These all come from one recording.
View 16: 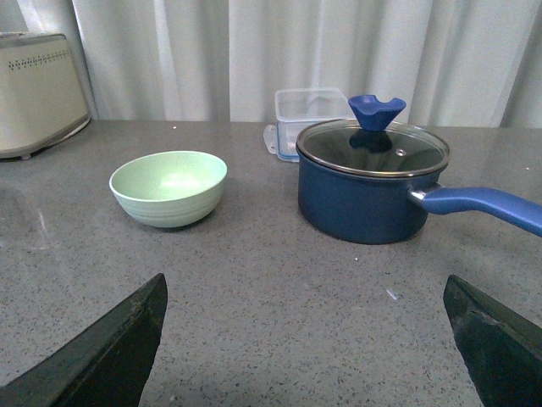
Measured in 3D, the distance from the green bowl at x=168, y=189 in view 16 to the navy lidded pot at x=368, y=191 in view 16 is 10.2 inches.
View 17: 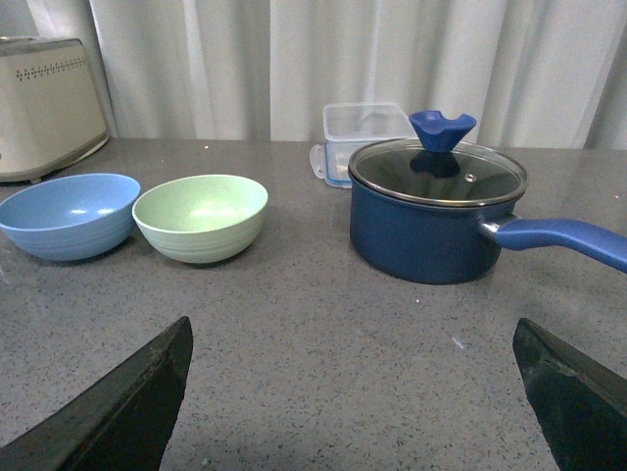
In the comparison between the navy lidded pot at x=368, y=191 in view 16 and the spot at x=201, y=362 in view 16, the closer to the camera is the spot at x=201, y=362 in view 16.
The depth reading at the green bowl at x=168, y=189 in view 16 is 17.6 inches.
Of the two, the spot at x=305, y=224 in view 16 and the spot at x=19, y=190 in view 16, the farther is the spot at x=19, y=190 in view 16.
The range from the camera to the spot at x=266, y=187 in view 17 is 22.1 inches.
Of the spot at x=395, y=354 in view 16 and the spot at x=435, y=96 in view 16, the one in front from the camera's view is the spot at x=395, y=354 in view 16.
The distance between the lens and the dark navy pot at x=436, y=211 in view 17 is 12.5 inches.
